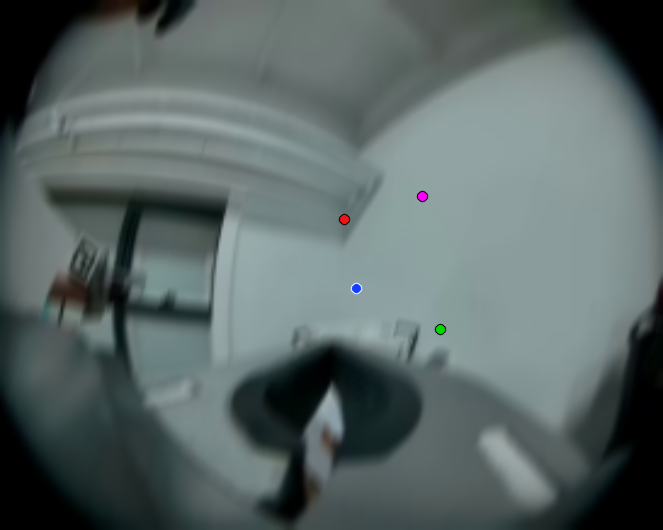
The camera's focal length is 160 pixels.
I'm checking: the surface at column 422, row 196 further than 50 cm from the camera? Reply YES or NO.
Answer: YES.
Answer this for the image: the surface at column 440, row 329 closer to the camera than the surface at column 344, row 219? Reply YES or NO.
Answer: YES.
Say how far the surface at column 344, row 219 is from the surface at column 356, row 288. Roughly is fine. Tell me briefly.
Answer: Straight line: 73 cm.
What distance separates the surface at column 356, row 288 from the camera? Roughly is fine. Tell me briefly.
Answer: 132 cm.
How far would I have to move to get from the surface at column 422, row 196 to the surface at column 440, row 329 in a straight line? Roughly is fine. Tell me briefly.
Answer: ~81 cm
